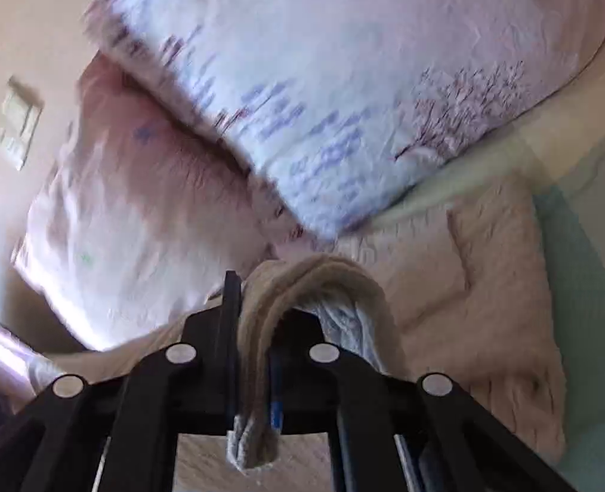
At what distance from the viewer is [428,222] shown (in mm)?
295

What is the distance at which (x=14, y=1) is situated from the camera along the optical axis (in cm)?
29.1

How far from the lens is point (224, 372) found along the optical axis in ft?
0.265

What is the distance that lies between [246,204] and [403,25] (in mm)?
260

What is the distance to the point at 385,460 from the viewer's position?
55 millimetres

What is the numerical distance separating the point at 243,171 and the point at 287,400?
0.372m

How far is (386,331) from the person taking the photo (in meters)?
0.117

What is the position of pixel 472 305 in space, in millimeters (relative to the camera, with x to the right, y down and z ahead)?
(108, 40, 213)

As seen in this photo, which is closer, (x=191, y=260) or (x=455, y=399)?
(x=455, y=399)

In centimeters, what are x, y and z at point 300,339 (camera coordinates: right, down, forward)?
(0.0, 2.5, 9.5)

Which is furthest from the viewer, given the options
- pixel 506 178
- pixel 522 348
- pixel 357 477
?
pixel 506 178

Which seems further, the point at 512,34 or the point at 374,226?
the point at 374,226

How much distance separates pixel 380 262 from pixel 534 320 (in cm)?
16.5

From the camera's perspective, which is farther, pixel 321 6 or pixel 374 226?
pixel 374 226

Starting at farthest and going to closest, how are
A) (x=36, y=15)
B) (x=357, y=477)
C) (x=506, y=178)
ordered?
1. (x=36, y=15)
2. (x=506, y=178)
3. (x=357, y=477)

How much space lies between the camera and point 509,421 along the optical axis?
14.8cm

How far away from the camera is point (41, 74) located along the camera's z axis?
14.91 inches

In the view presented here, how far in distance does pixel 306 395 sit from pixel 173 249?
1.180ft

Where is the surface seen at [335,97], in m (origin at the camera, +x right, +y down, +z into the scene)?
(0.028, -0.115, 0.269)

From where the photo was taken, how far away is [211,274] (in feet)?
1.390

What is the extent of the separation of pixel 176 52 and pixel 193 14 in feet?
0.160

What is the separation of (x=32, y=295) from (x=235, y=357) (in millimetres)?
1005

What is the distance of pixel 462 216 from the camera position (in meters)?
0.262
